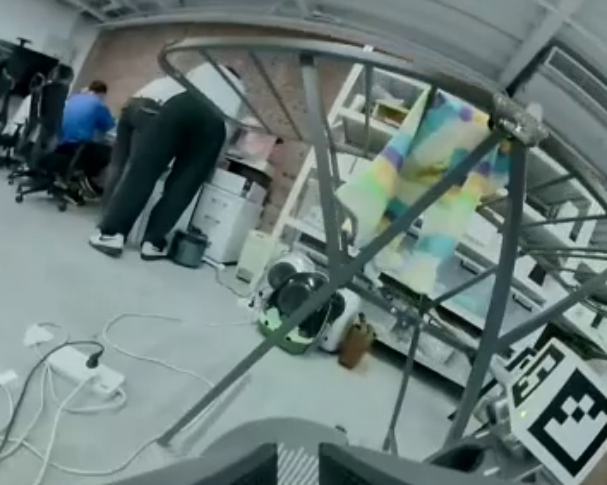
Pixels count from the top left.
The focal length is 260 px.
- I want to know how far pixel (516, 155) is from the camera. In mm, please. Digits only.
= 330
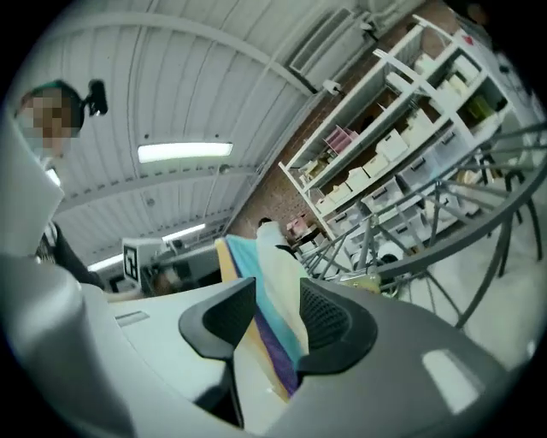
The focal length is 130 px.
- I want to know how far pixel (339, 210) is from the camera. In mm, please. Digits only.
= 1965
